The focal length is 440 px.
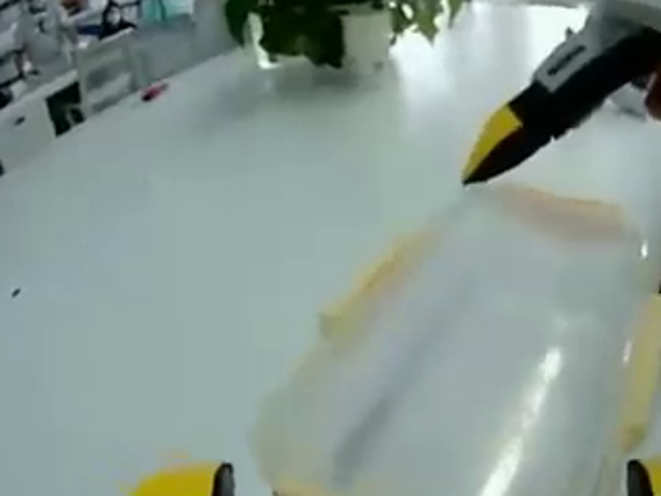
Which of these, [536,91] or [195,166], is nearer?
[536,91]

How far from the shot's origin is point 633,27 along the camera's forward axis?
0.553ft

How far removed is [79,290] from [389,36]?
1.750ft

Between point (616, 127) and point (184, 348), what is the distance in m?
0.496

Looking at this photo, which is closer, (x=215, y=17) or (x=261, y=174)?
(x=261, y=174)

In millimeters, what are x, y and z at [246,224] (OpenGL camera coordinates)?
(-71, 20, -367)

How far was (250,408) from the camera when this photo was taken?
0.218m

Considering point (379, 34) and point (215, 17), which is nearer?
point (379, 34)

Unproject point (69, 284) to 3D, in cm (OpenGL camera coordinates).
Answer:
(-24.4, -3.0, -35.0)

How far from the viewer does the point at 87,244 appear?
0.401 meters

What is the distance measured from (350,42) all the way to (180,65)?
2.340 meters

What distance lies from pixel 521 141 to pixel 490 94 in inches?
15.01

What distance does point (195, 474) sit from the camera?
0.332 feet

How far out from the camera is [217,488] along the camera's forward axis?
3.77 inches

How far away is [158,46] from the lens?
2.436 m

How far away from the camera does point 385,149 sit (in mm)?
439

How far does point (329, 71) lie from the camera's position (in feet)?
2.502
